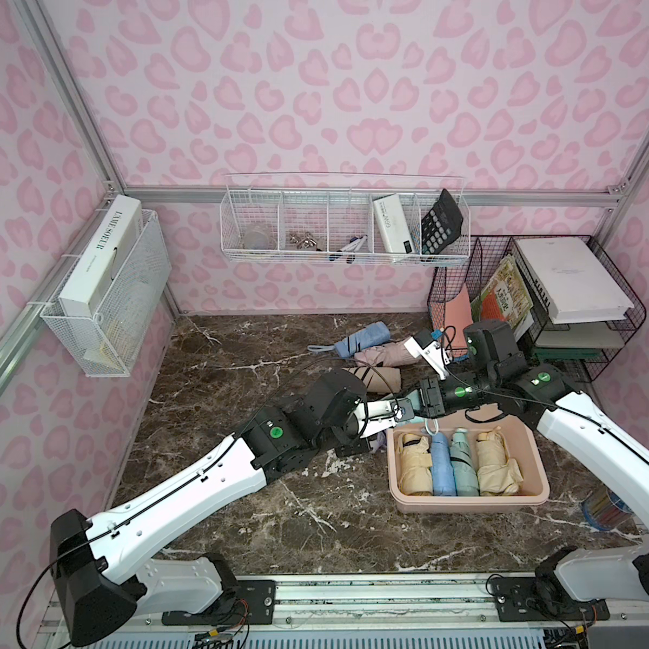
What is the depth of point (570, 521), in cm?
84.1
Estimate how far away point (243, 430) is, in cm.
49.4
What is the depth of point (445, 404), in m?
0.631
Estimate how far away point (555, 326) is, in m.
0.914
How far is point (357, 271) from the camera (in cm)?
116.5
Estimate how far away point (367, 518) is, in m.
0.849
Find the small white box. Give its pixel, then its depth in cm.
(392, 217), 92.9 cm
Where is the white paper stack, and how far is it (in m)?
(575, 286), 0.943 m
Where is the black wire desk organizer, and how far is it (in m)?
(582, 351), 0.992 m
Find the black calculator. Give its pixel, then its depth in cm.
(440, 226), 93.6 cm
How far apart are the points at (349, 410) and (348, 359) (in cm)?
58.3
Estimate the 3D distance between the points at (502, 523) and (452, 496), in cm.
12.6
